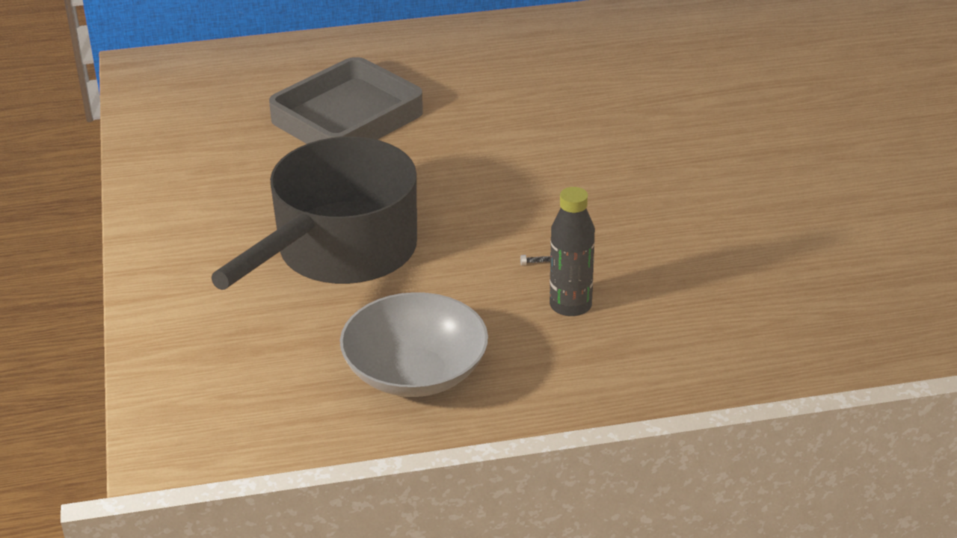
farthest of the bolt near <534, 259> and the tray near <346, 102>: the tray
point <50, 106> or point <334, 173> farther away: point <50, 106>
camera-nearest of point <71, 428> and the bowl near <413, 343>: the bowl near <413, 343>
